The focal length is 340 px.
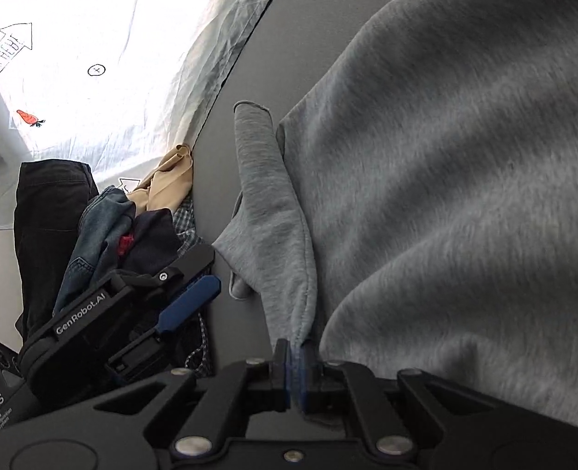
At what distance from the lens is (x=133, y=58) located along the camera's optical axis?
40.8 cm

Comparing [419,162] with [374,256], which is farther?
[374,256]

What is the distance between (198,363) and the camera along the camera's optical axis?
0.414m

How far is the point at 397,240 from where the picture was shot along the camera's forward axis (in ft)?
0.456

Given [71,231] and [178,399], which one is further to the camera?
[71,231]

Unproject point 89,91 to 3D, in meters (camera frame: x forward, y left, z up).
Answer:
(0.448, 0.317, 0.235)

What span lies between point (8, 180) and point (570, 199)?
923 mm

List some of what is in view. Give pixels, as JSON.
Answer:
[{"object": "lettered arrow", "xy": [4, 52]}]

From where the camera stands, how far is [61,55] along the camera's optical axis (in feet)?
1.121

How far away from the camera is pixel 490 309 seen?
0.303ft

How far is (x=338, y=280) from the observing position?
0.174m

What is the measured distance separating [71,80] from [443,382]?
0.560 m

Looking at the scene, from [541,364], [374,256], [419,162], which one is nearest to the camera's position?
[541,364]

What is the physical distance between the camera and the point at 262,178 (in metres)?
0.221

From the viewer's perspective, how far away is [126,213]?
54.2cm

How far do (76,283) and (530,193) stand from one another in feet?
1.864

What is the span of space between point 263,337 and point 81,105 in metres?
0.492

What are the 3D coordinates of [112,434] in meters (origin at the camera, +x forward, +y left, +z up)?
(0.052, 0.035, -0.038)
